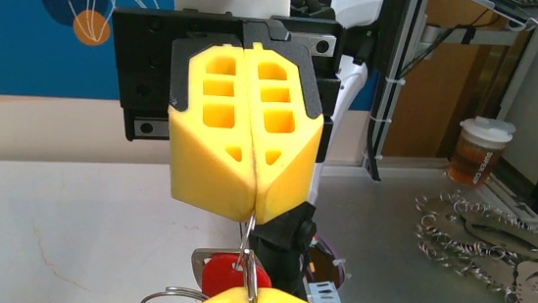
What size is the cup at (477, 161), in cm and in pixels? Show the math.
Actual size ~ 14.4 cm
Endpoints: (471, 185), (490, 118)
Size in the image = sqrt((490 - 471)**2 + (185 - 118)**2) = 70 px
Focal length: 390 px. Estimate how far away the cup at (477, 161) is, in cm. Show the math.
Depth = focal length * actual size / size in the image = 390 * 14.4 / 70 = 80.2 cm
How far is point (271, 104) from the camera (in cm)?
12.7
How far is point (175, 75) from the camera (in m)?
0.129
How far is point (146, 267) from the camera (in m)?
0.563
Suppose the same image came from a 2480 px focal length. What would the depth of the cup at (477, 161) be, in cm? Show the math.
Depth = focal length * actual size / size in the image = 2480 * 14.4 / 70 = 510.2 cm
